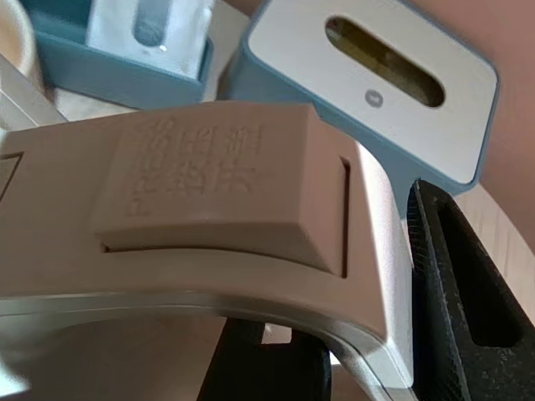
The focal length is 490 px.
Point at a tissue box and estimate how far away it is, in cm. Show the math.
Pixel: (342, 52)
Edge pixels: (258, 13), (484, 153)
Span in pixels = √((484 − 258)² + (153 − 13)²) = 266 px
Real span ≈ 16.5 cm
Depth = focal length × real span / span in pixels = 490 × 16.5 / 266 = 30.4 cm
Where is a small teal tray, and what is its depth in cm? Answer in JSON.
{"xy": [85, 71], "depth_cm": 28.7}
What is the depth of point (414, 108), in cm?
30.5
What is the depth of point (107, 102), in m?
0.32
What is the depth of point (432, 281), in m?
0.09
